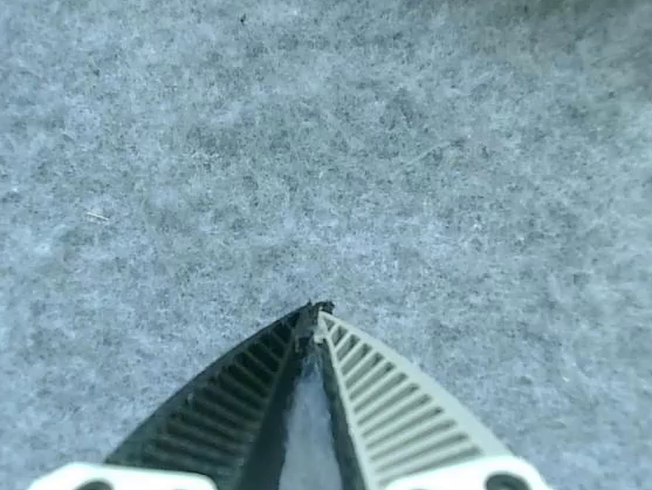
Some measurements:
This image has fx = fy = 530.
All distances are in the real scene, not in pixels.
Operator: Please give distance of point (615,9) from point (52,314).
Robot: 16.1cm.
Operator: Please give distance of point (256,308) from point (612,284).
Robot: 8.6cm.
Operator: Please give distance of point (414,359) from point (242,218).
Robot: 5.6cm.
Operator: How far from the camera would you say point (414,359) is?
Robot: 13.0cm.
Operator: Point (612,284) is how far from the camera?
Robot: 12.4cm.
